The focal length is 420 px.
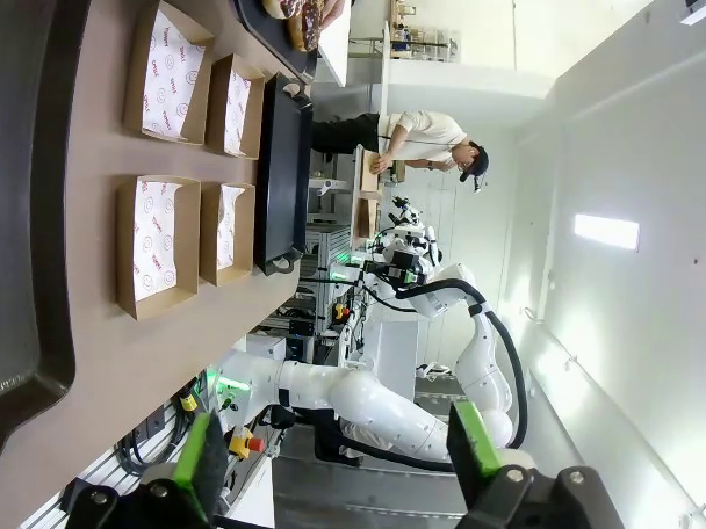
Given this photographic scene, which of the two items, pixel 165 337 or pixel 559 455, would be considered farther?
pixel 559 455

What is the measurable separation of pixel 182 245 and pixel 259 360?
23.09 inches

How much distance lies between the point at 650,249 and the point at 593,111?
4.908ft

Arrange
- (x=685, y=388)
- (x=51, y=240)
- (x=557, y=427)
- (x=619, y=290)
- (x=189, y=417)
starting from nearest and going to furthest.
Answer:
(x=51, y=240), (x=189, y=417), (x=685, y=388), (x=619, y=290), (x=557, y=427)

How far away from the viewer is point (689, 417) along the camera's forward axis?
5.615 feet

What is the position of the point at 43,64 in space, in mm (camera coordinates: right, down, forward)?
(-241, -160, 239)

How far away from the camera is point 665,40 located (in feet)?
6.455

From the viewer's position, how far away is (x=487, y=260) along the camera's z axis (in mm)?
4985

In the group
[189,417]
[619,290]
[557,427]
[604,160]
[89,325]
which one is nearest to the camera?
[89,325]

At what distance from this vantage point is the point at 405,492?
3835 mm

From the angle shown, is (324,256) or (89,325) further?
(324,256)

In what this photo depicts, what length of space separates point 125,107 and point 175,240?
181 mm

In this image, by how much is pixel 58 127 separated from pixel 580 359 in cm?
377.8

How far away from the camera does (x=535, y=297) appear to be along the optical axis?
4.527m

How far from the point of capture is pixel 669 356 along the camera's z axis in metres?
2.017

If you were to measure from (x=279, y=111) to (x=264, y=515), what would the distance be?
3.978 ft

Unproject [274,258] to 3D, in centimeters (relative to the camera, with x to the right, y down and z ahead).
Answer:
(-17.0, -1.4, 90.4)

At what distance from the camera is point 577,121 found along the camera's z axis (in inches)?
137.19

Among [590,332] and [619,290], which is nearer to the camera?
[619,290]

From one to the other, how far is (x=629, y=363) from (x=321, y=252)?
7.434 feet

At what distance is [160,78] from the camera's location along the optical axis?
413 millimetres

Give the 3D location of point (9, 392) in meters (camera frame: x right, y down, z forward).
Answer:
(-0.266, 0.097, 0.237)

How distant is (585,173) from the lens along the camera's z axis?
10.984 feet
